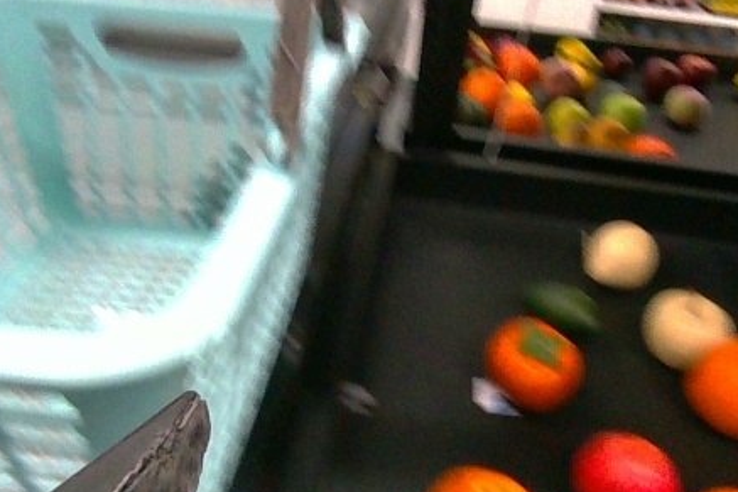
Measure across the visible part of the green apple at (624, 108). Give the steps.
True size ≈ 9.1 cm
Endpoints: (604, 97), (645, 121)
Size in pixels = √((645 - 604)² + (121 - 97)²) = 48 px
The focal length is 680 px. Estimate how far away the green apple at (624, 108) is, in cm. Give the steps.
Depth = focal length · true size / size in pixels = 680 · 9.1 / 48 = 128.9 cm
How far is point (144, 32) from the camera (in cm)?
48.3
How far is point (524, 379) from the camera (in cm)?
63.4
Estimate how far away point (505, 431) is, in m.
0.630
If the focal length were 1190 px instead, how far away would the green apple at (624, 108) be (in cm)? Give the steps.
Depth = focal length · true size / size in pixels = 1190 · 9.1 / 48 = 225.6 cm
